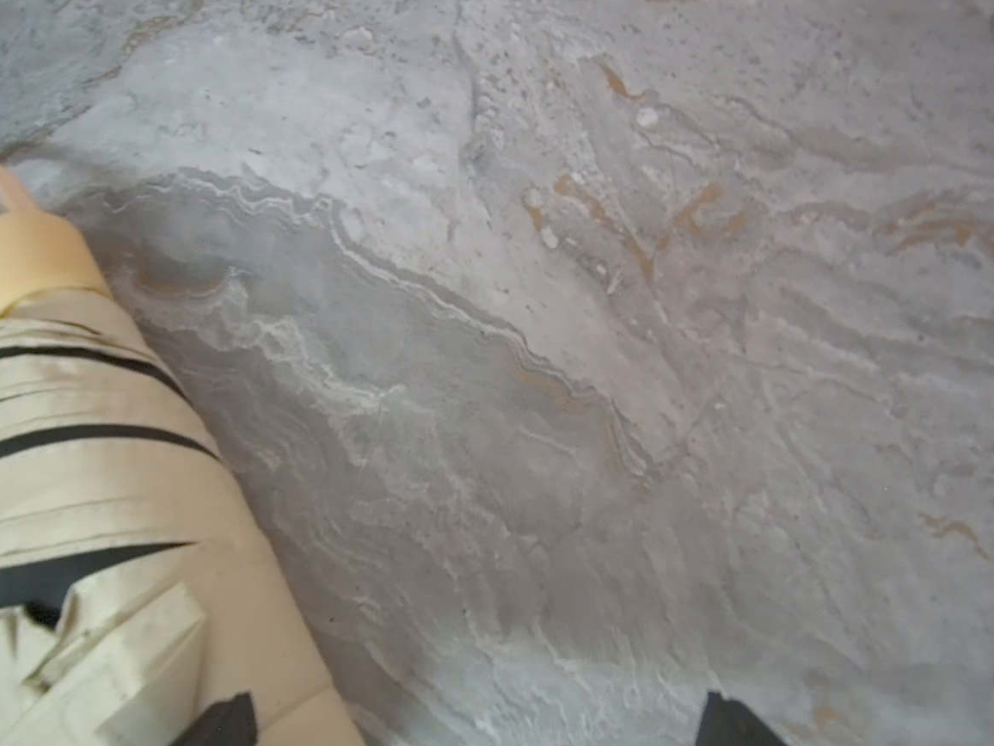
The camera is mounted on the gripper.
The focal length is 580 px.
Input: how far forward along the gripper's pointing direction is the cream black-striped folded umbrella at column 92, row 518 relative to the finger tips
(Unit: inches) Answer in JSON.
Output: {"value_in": 1.1}
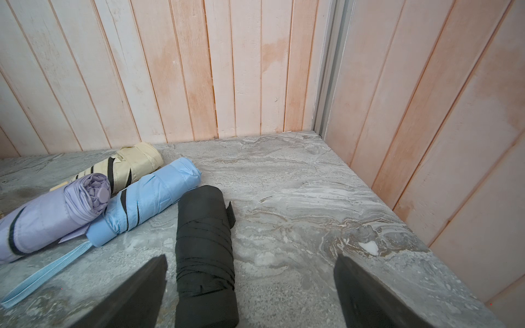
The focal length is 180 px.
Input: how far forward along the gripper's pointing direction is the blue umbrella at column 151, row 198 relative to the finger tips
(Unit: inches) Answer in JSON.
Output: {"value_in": 5.6}
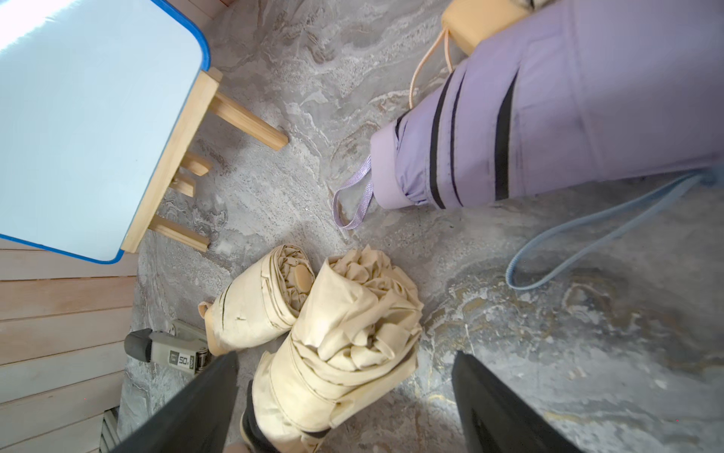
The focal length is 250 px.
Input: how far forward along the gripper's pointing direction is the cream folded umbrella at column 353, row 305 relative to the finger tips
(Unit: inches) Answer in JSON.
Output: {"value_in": 1.4}
